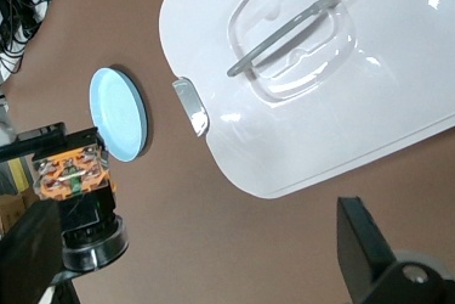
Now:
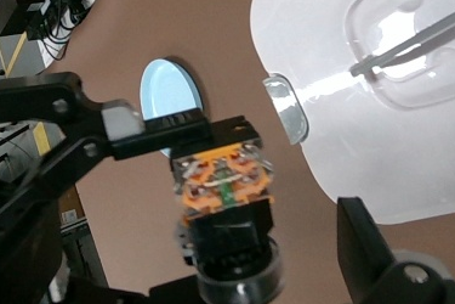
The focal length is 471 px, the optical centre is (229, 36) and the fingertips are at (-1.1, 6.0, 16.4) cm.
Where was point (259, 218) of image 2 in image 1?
[103, 201]
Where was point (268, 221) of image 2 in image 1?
[112, 203]
